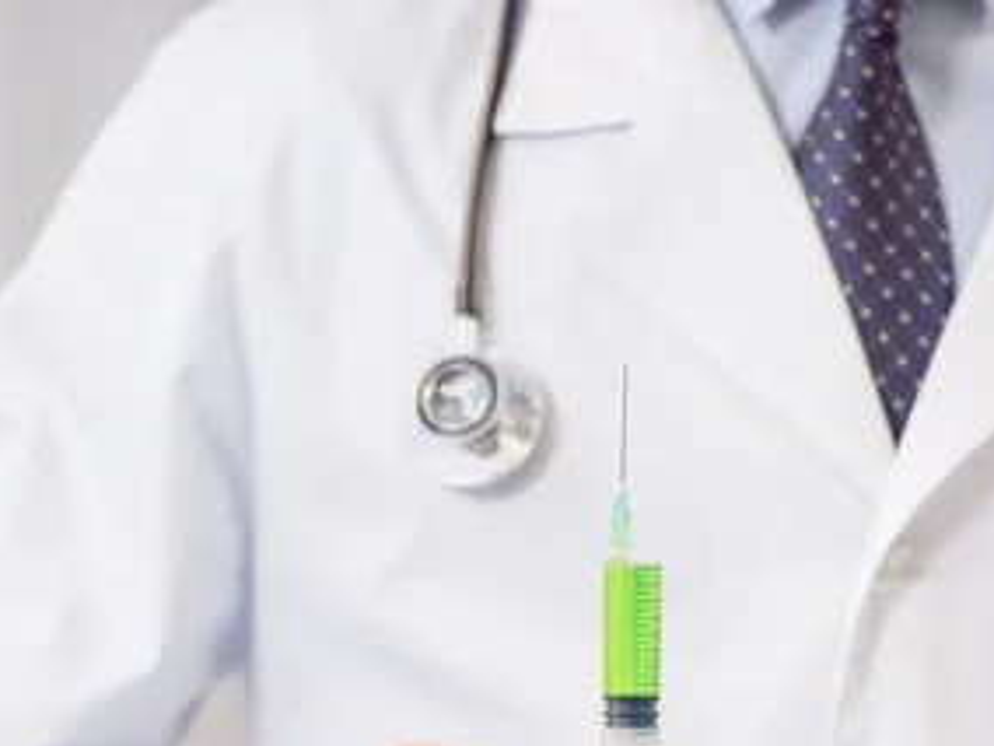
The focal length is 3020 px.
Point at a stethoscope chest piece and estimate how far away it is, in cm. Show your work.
Position in the image: (481, 418)
Edges: (453, 355), (505, 478)
Span in the image = √((505 - 453)² + (478 - 355)²) = 134 px
Physical span ≈ 3.8 cm
Depth = focal length · physical span / span in the image = 3020 · 3.8 / 134 = 85.6 cm
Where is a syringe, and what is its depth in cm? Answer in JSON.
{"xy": [631, 705], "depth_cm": 74.2}
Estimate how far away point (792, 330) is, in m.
0.859
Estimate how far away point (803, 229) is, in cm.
86.8
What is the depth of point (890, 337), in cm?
87.4
